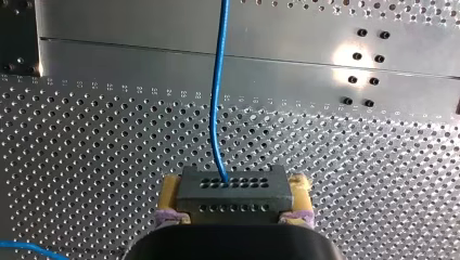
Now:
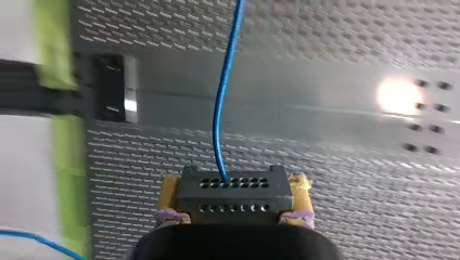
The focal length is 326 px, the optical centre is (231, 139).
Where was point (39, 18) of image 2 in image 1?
out of view
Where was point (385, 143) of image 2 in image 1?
[324, 97]
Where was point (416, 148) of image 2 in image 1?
[352, 102]
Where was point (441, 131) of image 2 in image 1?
[376, 83]
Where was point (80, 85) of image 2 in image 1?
out of view
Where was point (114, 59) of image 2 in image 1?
out of view
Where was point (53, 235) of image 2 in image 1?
out of view
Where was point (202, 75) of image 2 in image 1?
[124, 19]
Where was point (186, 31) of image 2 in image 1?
out of view
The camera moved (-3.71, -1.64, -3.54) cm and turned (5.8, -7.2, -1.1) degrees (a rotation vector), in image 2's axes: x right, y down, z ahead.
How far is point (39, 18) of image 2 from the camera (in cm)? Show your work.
Same point in image 1: out of view, so can't triangulate
Depth by eye ≈ 49.2 cm
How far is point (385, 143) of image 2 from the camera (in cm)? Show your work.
Same point in image 1: (324, 97)
Lens distortion: small
Without the rotation = (324, 97) rotated by (-5.8, 7.2, 1.1) degrees = (370, 131)
Parallax in x = 370 - 385 = -15 px
Pixels from centre = 370 - 231 = 139 px
Depth = (focal length × move right - pixels from centre × move ahead) / parallax = (326 × (-3.71) - 139 × (-3.54)) / (-15) = (-1209.46 - (-492.06)) / (-15) = -717.4 / (-15) = 47.8 cm
